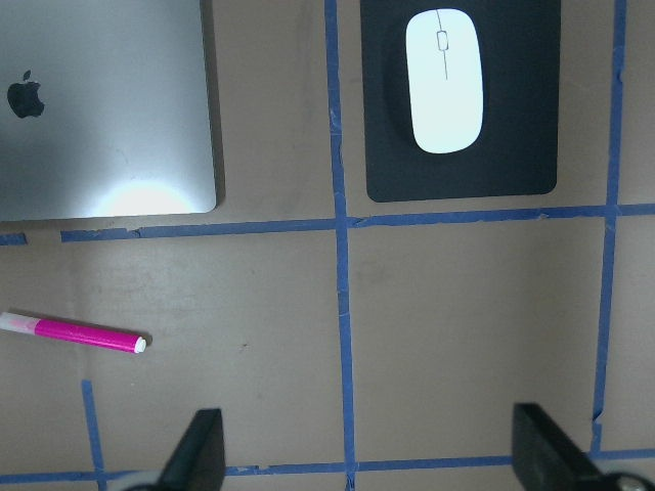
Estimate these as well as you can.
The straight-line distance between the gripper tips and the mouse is 11.9 in.
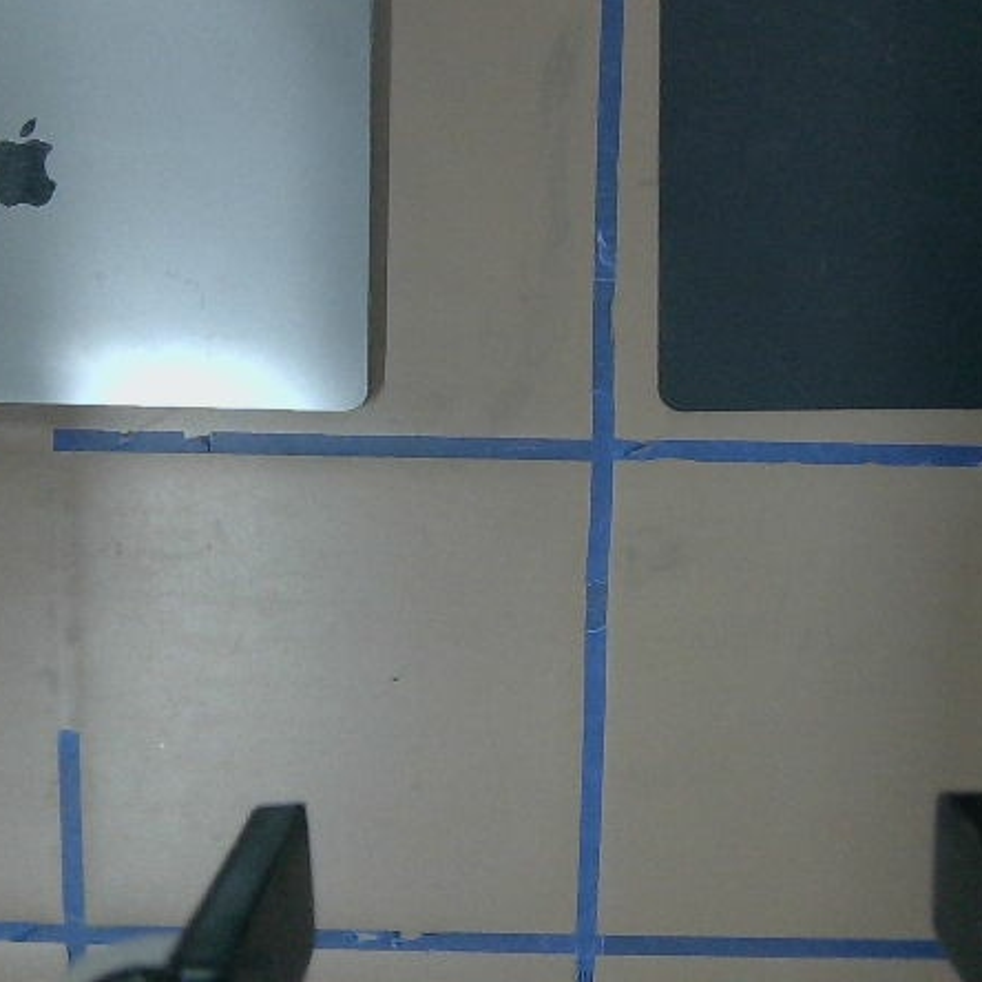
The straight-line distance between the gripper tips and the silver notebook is 16.0 in.
